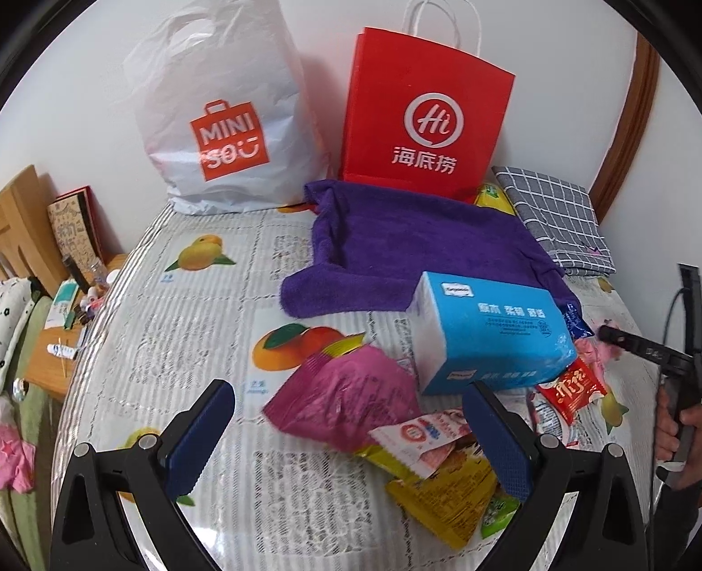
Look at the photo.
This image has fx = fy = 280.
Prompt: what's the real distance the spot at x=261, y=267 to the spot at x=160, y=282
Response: 120 millimetres.

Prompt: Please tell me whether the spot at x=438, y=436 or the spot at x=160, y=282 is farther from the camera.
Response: The spot at x=160, y=282.

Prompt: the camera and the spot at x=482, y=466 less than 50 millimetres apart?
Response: Nope.

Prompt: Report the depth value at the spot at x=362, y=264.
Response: 309 millimetres.

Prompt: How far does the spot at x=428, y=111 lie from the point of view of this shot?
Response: 312 millimetres.

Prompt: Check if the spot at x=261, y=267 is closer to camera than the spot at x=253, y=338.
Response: Nope.

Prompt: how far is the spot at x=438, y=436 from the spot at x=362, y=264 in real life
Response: 210 millimetres.

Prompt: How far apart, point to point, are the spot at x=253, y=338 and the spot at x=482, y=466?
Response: 200 millimetres.

